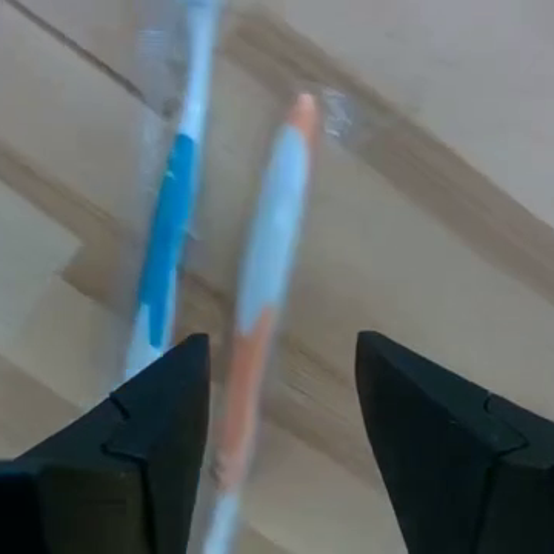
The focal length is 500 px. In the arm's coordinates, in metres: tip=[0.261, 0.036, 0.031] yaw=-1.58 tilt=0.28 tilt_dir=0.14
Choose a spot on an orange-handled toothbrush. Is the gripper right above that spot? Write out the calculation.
Orange-handled toothbrush: pixel (253, 308)
Going straight down, the gripper lands at: (288, 322)
Gap right in the picture ≈ -0.011 m
Gap up in the picture ≈ 0.004 m
Picture right, in the arm's axes = (cos(yaw), sin(yaw)) = (cos(-1.58), sin(-1.58)) = (-0.009, -1.000)
Picture up, in the arm's axes = (-sin(yaw), cos(yaw)) = (1.000, -0.009)
Move = gap right × picture right + gap up × picture up = -0.011 × (-0.009, -1.000) + 0.004 × (1.000, -0.009) = (0.004, 0.011) m
Target = tip + move = (0.261, 0.036) + (0.004, 0.011) = (0.265, 0.047) m
Length of the move = √(0.004² + 0.011²) = 0.012 m
Lined up (within 0.02 m)? 0.012 < 0.02, so yes
